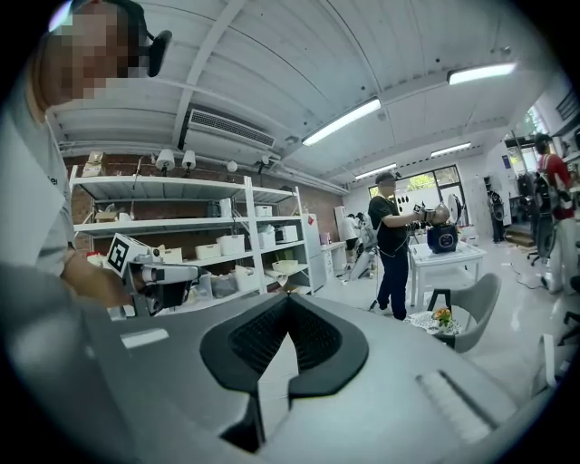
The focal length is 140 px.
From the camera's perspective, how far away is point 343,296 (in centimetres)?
206.1

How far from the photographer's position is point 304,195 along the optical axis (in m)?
3.764

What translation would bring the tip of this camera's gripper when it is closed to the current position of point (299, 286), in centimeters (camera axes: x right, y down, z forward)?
(14.0, 94.9, 200.4)

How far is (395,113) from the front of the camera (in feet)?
5.378

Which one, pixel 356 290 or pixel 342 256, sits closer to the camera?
pixel 356 290

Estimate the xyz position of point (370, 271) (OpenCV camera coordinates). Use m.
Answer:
(1.790, 1.052, 2.779)

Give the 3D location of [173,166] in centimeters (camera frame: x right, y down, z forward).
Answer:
(-130.7, -65.4, 117.6)

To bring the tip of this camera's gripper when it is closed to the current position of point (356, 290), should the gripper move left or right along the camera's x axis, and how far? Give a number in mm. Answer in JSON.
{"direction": "right", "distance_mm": 1175}

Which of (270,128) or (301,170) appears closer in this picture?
(270,128)

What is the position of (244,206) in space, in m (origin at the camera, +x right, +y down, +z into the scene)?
(-0.846, -0.342, 2.379)

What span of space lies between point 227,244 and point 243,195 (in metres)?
0.859

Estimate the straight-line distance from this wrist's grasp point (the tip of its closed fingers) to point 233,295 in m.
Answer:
1.546

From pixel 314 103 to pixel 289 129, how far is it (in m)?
0.526

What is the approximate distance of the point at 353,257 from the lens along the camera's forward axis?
13.174 feet

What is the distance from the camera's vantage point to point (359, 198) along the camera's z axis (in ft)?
16.374

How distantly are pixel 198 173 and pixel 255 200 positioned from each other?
3.422 feet

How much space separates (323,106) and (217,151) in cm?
176.3

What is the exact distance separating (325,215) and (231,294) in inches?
146.32

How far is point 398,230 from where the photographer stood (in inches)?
42.64

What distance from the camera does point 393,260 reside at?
111.9cm

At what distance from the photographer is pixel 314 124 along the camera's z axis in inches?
78.99

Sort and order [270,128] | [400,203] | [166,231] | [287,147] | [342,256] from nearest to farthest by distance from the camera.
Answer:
[166,231]
[270,128]
[287,147]
[342,256]
[400,203]

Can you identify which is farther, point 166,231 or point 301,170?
point 301,170

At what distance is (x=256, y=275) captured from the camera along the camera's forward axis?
156.0 centimetres

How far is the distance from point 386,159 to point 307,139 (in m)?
2.852

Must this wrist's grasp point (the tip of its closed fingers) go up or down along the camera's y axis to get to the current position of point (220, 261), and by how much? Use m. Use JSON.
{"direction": "down", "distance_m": 0.340}

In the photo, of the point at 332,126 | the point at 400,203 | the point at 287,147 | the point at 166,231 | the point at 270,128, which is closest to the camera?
the point at 166,231
